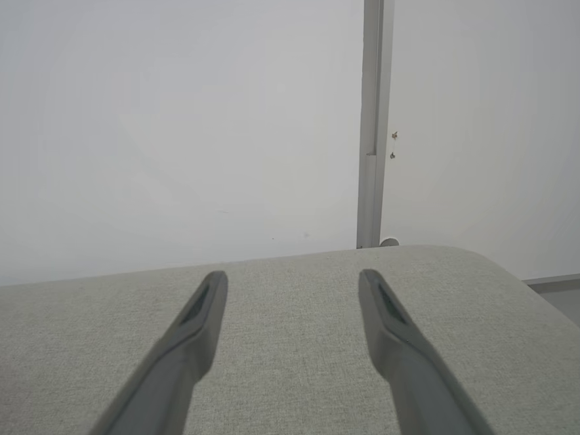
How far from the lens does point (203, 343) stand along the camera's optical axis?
3.17 inches

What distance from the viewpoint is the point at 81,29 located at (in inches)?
17.43

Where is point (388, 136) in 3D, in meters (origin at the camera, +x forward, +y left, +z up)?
(0.588, -0.178, 0.147)

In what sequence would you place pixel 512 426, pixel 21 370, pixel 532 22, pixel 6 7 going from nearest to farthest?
pixel 512 426 → pixel 21 370 → pixel 6 7 → pixel 532 22

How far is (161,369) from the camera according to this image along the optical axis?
2.73 inches

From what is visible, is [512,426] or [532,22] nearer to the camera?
[512,426]

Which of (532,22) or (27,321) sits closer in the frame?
(27,321)

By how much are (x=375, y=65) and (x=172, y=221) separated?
430 mm

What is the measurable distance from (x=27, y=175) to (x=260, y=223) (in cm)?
38.5

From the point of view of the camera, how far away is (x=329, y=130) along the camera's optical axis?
0.541 metres

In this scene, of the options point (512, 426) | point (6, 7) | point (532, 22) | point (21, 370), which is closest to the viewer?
point (512, 426)

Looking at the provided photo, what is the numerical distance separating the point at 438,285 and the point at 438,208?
327 millimetres

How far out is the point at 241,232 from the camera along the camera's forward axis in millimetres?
594

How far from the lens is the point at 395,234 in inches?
26.26

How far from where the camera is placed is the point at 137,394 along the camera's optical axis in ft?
0.207

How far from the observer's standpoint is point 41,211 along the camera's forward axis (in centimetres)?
52.8

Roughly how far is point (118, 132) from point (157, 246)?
20.5cm

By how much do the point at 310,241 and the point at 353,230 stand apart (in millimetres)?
86

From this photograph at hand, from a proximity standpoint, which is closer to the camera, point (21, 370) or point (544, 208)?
point (21, 370)

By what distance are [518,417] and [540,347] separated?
0.282 feet

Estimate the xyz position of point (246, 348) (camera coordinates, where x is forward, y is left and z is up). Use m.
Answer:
(0.283, 0.038, -0.116)

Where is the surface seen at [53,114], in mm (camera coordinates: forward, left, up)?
(476, 356, 155)

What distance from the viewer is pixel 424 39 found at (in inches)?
20.91
